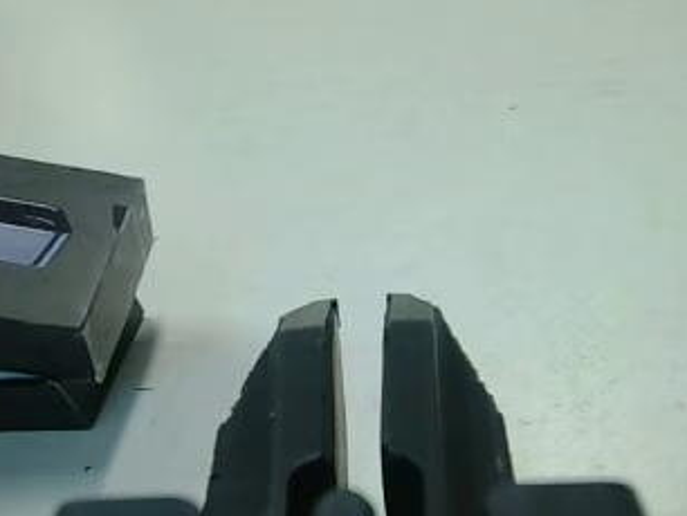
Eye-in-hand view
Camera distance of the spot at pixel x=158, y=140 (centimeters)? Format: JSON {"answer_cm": 32.3}
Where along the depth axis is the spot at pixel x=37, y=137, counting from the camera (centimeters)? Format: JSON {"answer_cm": 35.0}
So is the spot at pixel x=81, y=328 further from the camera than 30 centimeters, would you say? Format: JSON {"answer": false}
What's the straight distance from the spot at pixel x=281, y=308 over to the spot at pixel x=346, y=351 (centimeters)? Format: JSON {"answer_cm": 4.0}
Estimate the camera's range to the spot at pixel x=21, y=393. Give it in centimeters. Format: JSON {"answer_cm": 18.3}
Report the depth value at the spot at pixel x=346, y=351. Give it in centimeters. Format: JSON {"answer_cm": 18.3}
